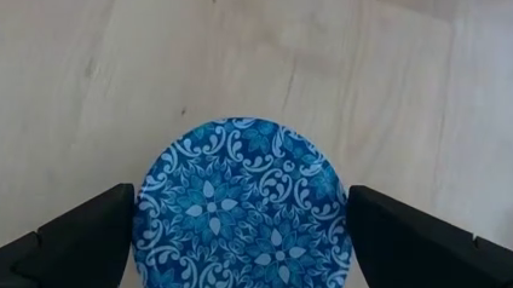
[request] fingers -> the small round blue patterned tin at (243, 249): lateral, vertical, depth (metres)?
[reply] right: 0.001, down: 0.009, back: 0.009
